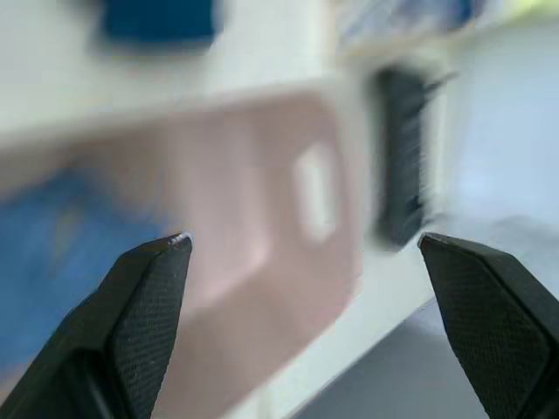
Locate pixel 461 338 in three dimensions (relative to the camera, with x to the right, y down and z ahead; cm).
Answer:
(4.3, 3.1, 8.0)

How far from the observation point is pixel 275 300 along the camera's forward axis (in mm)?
253

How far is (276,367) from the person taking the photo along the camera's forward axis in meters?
0.201

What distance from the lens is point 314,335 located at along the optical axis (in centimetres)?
22.2

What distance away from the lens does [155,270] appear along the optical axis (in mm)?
72

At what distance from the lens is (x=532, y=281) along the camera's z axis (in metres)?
0.066

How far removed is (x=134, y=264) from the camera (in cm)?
7.1

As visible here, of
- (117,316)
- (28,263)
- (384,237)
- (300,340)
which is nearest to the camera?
(117,316)

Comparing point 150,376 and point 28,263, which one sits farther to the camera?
point 28,263

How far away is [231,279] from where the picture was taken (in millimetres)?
270

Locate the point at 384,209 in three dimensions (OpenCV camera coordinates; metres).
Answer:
(0.125, 0.002, 0.405)

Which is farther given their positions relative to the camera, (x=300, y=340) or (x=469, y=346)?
(x=300, y=340)

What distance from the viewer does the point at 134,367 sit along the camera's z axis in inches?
2.48

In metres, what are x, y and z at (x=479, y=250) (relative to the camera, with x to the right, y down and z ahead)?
(0.045, 0.009, 0.076)

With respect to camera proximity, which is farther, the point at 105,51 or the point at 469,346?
the point at 105,51

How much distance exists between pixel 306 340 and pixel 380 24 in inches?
9.53

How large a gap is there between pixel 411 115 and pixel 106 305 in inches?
13.83

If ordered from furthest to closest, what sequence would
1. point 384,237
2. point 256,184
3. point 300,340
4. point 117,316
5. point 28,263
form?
point 384,237
point 256,184
point 300,340
point 28,263
point 117,316

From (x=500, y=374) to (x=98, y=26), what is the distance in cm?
21.5

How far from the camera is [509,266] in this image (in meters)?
0.070

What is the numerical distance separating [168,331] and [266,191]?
0.192 meters

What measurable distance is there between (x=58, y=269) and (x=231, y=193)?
0.117 m

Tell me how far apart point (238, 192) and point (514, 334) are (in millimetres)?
207
